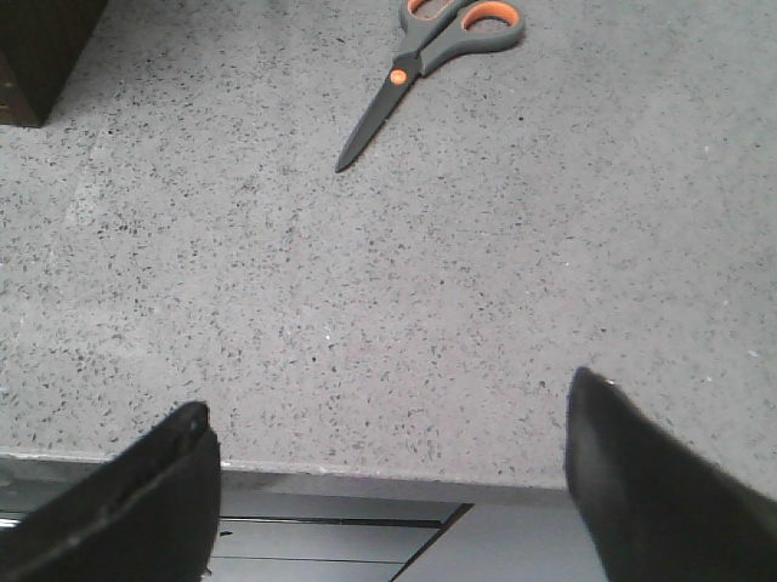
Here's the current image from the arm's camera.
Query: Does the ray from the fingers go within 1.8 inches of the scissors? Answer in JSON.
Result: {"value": false}
